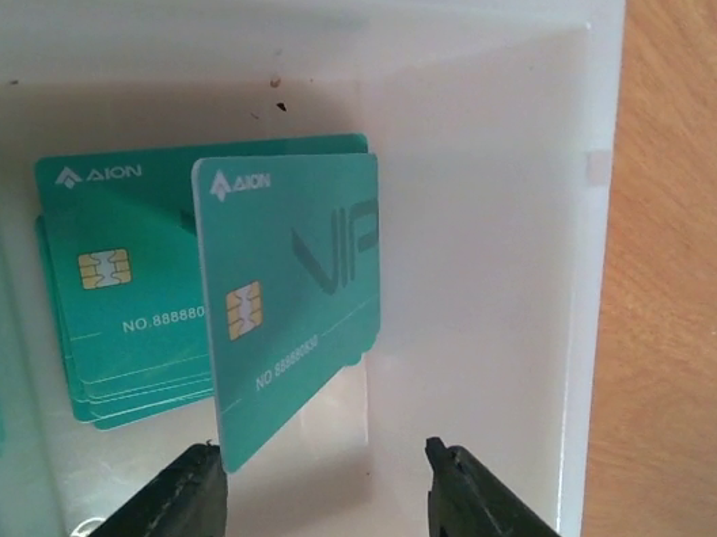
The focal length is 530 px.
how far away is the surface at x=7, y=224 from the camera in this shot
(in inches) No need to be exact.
5 inches

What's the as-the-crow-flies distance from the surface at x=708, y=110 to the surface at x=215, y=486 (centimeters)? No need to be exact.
27 centimeters

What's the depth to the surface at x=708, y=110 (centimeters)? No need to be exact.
26 centimeters

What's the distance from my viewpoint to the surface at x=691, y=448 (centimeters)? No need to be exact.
31 centimeters

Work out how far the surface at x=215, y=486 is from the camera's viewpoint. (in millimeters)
88 millimeters

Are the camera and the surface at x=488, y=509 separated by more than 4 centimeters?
yes

